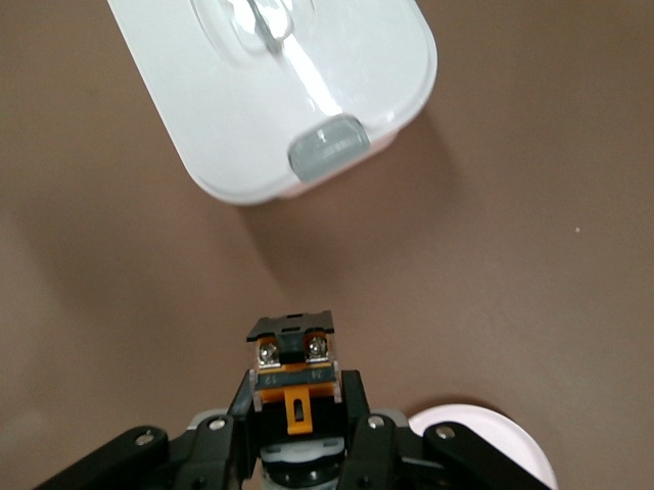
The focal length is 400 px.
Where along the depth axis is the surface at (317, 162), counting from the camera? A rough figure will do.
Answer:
Maybe 326 mm.
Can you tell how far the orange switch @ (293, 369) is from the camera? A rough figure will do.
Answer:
That's 126 mm.
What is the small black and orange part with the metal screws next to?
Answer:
It is between the black fingers of your gripper.
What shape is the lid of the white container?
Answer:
A rectangle with rounded corners.
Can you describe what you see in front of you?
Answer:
I see a brown surface with a white lidded container that has a grey latch, partly out of view at the top. At the bottom, my black gripper is around a small black and orange part with two metal screws. A round, pale object is partly hidden behind the gripper's right side.
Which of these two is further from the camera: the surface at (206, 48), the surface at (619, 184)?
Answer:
The surface at (619, 184) is further.
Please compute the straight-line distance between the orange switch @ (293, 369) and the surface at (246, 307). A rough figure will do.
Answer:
378 mm
